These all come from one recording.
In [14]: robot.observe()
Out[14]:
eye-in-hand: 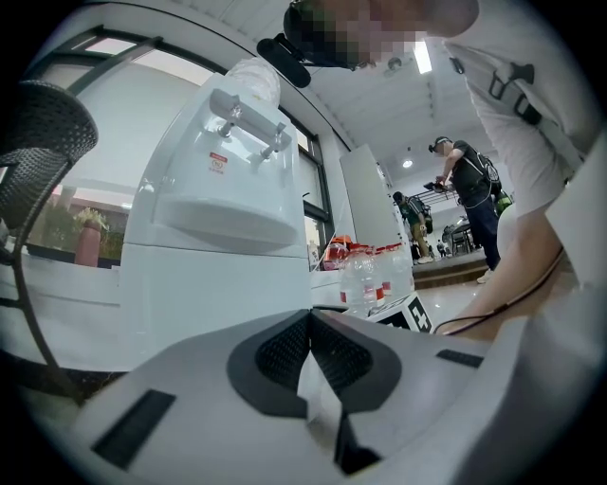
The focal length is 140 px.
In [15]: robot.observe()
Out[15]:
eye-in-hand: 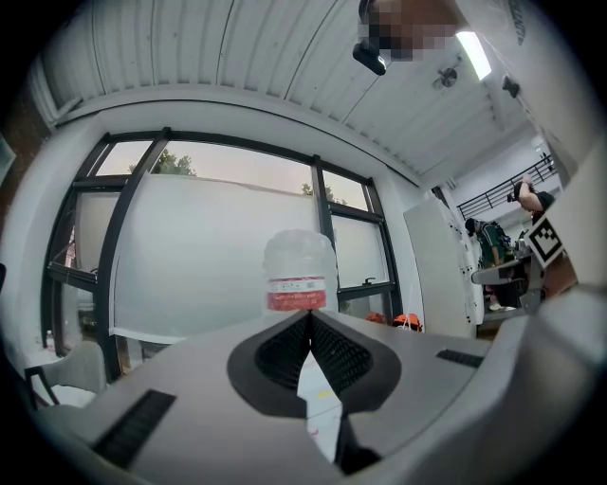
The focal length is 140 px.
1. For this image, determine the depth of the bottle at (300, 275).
0.43 m or so.
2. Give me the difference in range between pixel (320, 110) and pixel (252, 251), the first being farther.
Approximately 0.25 m.
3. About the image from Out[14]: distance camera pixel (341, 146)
Close to 2.21 m.
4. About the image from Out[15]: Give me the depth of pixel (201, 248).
About 0.87 m from the camera.
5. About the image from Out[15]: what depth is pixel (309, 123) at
Looks like 1.25 m.
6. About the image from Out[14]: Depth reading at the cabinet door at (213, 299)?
0.16 m, roughly.
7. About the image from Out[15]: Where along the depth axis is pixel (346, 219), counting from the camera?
Looks like 1.49 m.
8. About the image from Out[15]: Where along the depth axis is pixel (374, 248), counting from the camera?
1.57 m.
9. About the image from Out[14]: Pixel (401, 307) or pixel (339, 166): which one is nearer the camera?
Looks like pixel (401, 307).
